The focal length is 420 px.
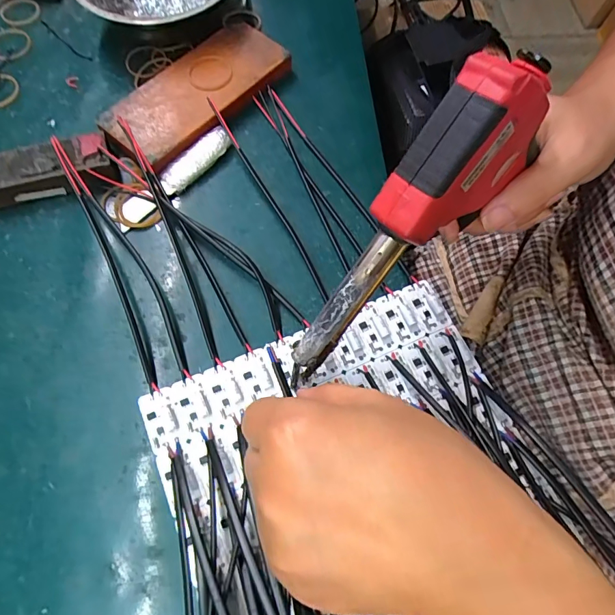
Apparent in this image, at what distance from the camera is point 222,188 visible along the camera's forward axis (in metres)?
0.305

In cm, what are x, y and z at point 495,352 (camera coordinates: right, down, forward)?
(15.0, 3.6, 33.2)

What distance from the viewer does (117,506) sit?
0.227 m

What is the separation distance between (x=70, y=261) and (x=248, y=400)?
0.504 feet

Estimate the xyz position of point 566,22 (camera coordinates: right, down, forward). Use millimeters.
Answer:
(986, -1084, 1582)

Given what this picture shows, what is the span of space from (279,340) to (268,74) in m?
0.212

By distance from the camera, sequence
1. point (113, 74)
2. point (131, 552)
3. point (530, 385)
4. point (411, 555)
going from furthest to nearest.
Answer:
1. point (113, 74)
2. point (530, 385)
3. point (131, 552)
4. point (411, 555)

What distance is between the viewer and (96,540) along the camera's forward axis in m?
0.220

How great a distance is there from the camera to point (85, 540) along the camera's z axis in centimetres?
22.0

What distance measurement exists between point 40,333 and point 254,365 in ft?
0.438

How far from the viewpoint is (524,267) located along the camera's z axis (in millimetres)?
321

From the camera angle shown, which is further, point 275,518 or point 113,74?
point 113,74

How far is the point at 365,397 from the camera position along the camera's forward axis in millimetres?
186

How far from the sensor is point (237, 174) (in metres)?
0.310

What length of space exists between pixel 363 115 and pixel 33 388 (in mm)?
304

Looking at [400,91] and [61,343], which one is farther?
[400,91]

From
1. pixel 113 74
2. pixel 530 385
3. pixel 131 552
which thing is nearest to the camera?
pixel 131 552

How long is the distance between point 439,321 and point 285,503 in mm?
167

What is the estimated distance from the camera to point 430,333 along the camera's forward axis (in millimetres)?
268

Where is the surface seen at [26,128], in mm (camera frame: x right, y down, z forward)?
(-212, -135, 315)

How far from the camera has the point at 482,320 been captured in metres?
0.331

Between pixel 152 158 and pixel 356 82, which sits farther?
pixel 356 82

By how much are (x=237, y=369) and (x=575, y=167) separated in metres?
0.216
